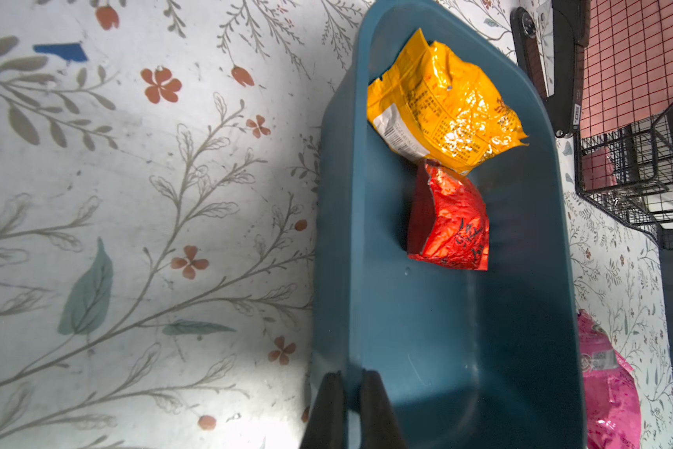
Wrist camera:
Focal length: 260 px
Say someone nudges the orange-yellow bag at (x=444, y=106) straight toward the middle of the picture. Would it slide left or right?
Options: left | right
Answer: left
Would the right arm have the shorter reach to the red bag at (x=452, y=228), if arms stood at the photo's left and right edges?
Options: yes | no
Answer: yes
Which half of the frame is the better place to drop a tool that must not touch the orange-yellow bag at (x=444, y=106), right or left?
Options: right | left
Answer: left
